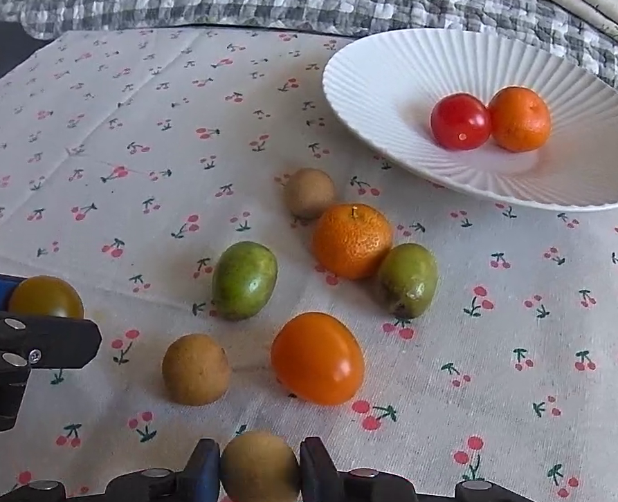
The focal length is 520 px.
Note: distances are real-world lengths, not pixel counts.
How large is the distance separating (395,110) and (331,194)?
0.307 feet

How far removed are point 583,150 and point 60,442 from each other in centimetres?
33.5

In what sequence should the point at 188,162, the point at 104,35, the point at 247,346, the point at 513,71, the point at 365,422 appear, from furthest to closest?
1. the point at 104,35
2. the point at 513,71
3. the point at 188,162
4. the point at 247,346
5. the point at 365,422

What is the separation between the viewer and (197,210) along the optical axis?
0.285m

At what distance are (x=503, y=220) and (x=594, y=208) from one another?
6.4 centimetres

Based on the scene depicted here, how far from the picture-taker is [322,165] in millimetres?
304

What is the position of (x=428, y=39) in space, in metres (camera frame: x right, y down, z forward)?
(0.092, -0.163, 0.365)

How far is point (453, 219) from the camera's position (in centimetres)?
27.6

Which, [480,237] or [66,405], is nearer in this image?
[66,405]

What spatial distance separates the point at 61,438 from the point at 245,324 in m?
0.095

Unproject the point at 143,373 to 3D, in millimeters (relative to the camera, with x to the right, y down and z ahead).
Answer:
(-71, 52, 209)

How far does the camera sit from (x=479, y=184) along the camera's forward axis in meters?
0.250

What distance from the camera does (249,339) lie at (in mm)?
220

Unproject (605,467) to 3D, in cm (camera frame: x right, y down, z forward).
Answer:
(12.3, 8.2, 17.2)

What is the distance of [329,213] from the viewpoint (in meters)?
0.242

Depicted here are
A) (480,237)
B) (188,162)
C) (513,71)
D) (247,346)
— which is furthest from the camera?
(513,71)

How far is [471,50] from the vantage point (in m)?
0.364

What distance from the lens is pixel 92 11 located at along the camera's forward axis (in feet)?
1.660

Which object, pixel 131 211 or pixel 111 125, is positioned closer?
pixel 131 211

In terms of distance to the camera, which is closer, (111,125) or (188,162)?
(188,162)

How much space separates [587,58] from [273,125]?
0.281m

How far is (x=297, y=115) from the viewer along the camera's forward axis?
0.347 meters

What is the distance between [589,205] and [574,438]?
0.353 ft
